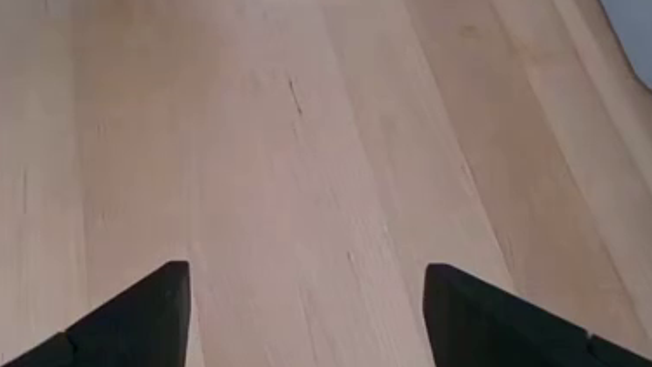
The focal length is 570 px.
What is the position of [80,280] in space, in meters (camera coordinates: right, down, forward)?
(-0.111, 0.044, 0.244)

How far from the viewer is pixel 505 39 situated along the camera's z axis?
0.322 metres

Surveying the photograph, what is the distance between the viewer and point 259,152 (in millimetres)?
280

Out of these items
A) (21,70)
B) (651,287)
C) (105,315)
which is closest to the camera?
(105,315)

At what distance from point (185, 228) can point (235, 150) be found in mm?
47

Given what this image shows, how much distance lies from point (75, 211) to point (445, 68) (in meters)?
0.204

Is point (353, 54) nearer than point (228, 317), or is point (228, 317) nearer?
point (228, 317)

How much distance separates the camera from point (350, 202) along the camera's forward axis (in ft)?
0.892

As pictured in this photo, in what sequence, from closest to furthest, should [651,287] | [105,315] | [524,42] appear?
[105,315] → [651,287] → [524,42]

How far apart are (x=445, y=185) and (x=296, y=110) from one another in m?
0.083

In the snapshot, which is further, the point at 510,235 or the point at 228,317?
the point at 510,235

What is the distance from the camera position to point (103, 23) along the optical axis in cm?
30.8

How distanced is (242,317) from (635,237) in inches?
7.24

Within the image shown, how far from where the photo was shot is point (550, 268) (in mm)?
266

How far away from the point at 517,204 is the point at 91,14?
9.83 inches

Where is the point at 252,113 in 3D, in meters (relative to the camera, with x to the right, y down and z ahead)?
(-0.038, -0.036, 0.289)

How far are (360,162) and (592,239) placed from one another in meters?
0.111

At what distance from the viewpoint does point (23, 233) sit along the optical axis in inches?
9.91

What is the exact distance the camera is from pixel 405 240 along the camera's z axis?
26.6 cm

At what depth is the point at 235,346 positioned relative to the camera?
0.783 ft

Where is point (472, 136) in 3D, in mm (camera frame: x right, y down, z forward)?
(72, -23, 293)

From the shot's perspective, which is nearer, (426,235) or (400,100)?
(426,235)

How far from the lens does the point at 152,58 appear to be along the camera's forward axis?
30.0cm
